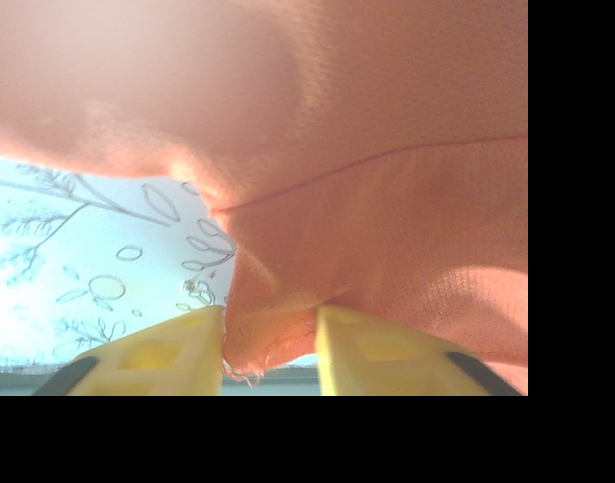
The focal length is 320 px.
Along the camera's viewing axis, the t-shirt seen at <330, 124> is seven centimetres out.
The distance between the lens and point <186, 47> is six centimetres.
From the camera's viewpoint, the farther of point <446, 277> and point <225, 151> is point <446, 277>.
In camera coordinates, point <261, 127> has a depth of seven centimetres.
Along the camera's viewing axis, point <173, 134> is six centimetres out.
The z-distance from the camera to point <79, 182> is seven centimetres.
